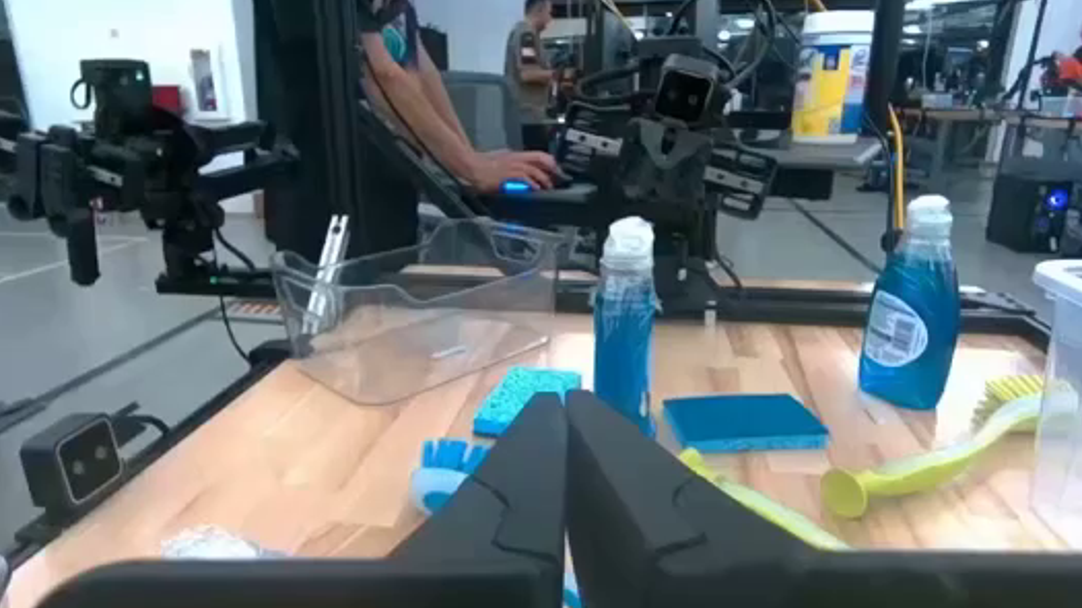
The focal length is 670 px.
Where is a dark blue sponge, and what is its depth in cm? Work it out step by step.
Position in the image: (734, 423)
Edges: (671, 425), (817, 419)
Size in pixels = √((817 − 671)² + (425 − 419)²) = 146 px
Real size ≈ 11.1 cm
Depth = focal length × real size / size in pixels = 670 × 11.1 / 146 = 50.9 cm
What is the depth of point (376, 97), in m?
0.78
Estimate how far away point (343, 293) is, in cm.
51.5
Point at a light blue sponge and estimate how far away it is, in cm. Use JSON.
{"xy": [518, 380], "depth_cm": 56.5}
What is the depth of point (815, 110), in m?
1.12
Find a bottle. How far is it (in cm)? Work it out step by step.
Position in the image: (911, 328)
Edges: (895, 403), (941, 197)
Size in pixels = √((941 − 895)² + (403 − 197)²) = 211 px
Real size ≈ 16.5 cm
Depth = focal length × real size / size in pixels = 670 × 16.5 / 211 = 52.4 cm
